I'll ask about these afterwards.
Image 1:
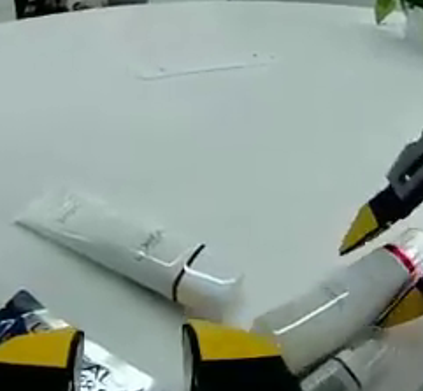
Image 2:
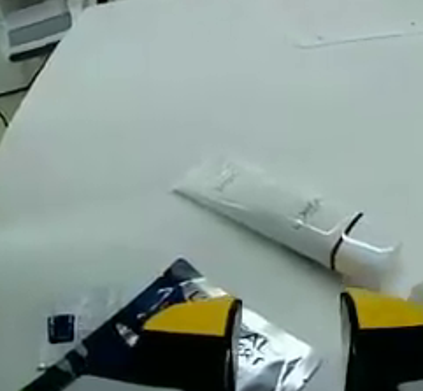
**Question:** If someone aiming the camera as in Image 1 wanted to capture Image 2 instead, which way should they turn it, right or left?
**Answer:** left

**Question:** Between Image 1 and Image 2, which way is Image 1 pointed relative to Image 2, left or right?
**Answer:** right

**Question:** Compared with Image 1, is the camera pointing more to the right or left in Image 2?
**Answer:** left

